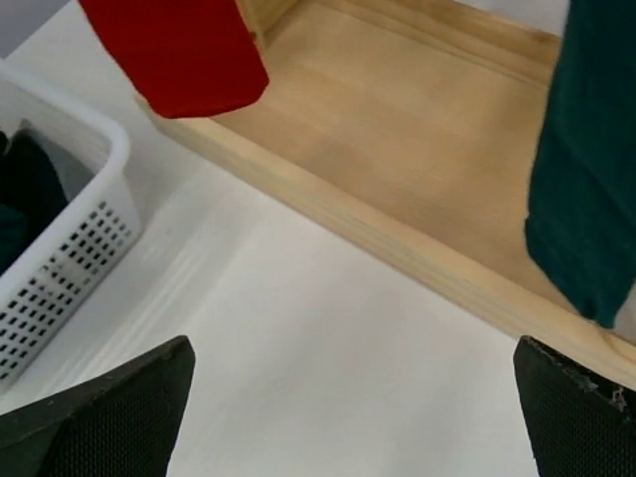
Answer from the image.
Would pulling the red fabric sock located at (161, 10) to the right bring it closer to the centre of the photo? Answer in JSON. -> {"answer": "yes"}
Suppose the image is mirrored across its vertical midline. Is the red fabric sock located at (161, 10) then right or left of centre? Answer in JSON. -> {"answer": "right"}
